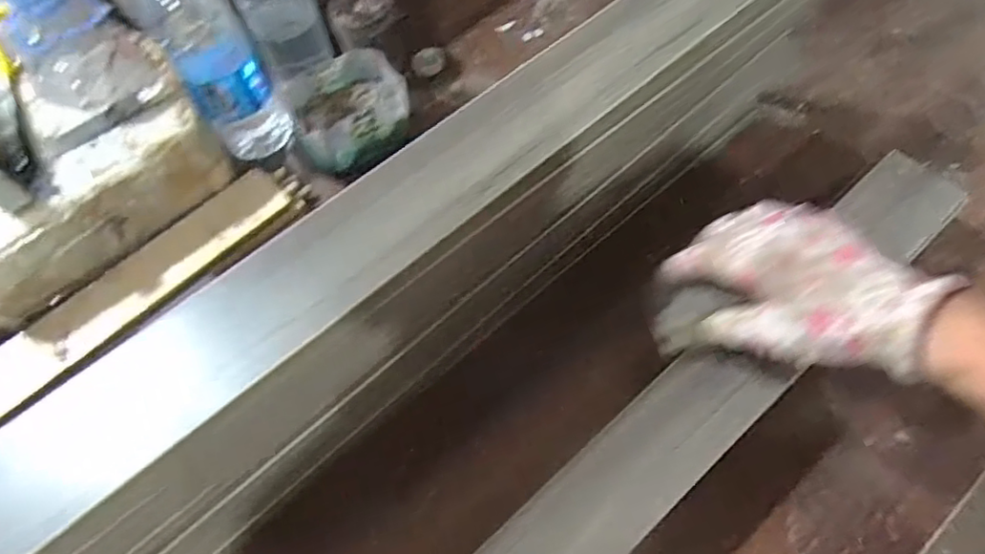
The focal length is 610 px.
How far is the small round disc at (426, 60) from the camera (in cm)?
63.4
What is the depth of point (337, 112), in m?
0.537
